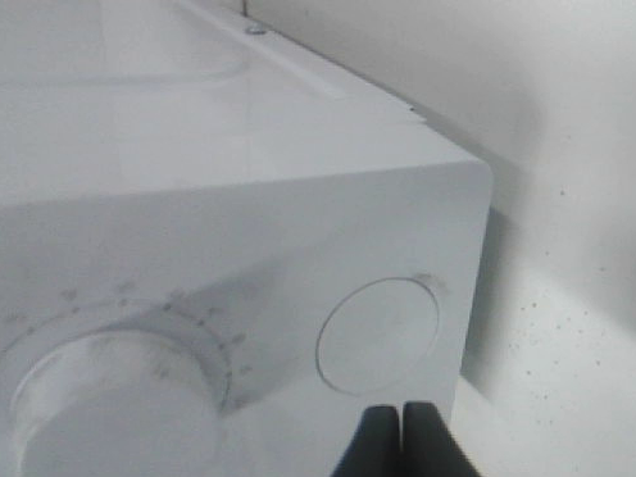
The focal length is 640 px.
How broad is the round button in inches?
1.4 inches
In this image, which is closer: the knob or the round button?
The knob
